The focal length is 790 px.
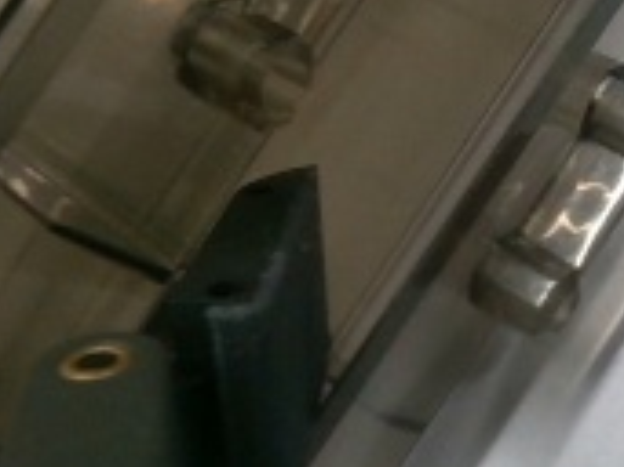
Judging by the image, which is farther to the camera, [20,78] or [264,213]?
[264,213]

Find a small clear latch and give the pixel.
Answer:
[582,206]

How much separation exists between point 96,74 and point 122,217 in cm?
1.5

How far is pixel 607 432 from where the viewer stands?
9.9 cm

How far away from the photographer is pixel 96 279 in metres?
0.079

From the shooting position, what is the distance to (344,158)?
0.420 ft

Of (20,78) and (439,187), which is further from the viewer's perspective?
(439,187)

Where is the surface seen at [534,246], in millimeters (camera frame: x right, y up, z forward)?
(28, -2, 95)

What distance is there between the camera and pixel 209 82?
3.07 inches

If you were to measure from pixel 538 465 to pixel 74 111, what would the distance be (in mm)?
72

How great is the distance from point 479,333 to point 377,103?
4.2 centimetres

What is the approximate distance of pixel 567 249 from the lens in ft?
0.297

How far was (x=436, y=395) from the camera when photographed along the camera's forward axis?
111mm

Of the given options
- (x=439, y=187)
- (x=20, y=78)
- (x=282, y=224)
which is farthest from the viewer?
(x=439, y=187)

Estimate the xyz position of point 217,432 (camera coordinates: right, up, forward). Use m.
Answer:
(-0.009, -0.019, 0.076)

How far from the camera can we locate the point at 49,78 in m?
0.070

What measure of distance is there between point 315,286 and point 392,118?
43 mm

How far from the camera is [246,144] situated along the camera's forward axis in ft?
0.289
